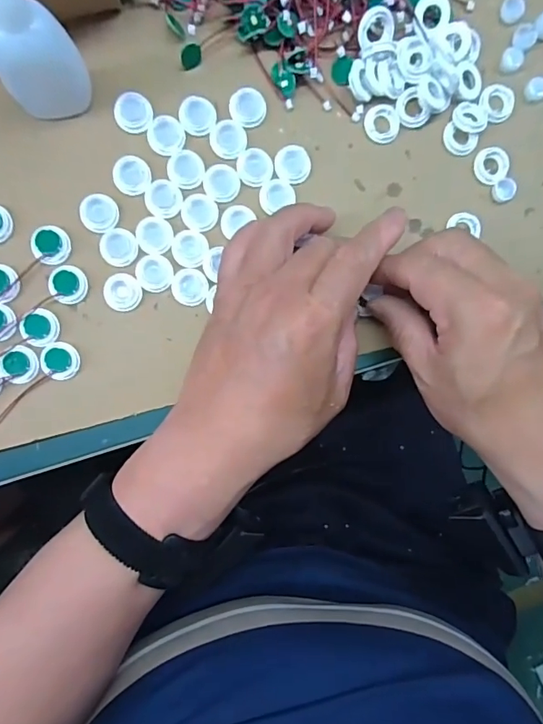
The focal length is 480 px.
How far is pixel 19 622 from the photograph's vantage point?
0.242 m

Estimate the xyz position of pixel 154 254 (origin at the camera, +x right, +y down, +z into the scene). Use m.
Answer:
(-0.074, -0.064, 0.311)

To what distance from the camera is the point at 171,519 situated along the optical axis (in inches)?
9.84

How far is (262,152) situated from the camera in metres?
0.325

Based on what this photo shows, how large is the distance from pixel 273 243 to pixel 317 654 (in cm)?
24.9

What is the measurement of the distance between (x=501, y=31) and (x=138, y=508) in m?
0.382

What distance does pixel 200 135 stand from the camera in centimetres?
32.2

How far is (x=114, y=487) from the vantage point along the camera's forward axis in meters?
0.266

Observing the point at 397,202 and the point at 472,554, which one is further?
the point at 472,554

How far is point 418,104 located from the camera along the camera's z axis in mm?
335

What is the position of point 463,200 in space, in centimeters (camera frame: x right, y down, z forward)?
(12.8, -10.4, 33.9)

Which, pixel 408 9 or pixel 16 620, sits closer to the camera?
pixel 16 620

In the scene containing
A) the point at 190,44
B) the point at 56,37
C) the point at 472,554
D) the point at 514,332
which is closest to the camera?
the point at 514,332

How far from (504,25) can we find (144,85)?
0.780 ft

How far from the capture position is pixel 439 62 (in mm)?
330

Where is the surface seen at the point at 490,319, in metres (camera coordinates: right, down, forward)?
(0.108, -0.019, 0.242)

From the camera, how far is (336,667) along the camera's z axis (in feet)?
0.881

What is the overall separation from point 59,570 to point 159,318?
162 millimetres

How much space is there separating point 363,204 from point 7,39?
0.211 metres

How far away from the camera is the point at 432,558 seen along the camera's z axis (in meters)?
0.400

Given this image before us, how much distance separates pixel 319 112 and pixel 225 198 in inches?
3.29

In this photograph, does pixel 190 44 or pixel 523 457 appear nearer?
pixel 523 457

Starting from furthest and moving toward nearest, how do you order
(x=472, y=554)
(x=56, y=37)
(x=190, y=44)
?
(x=472, y=554) > (x=190, y=44) > (x=56, y=37)
